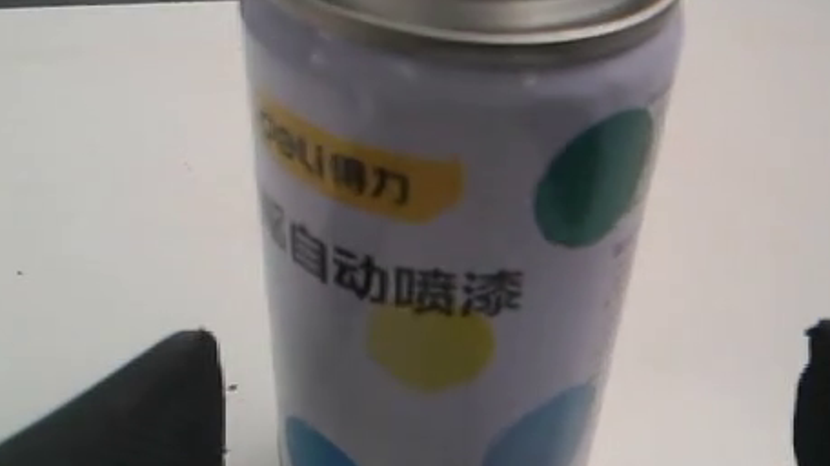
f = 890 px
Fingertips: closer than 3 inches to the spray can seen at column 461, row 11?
yes

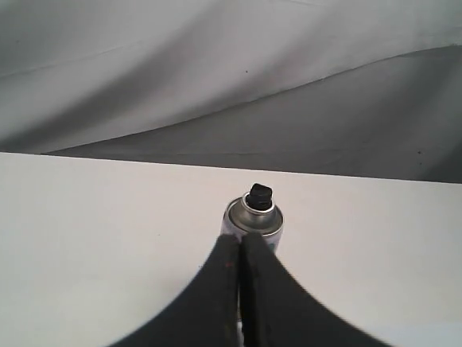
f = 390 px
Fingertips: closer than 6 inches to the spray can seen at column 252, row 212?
no

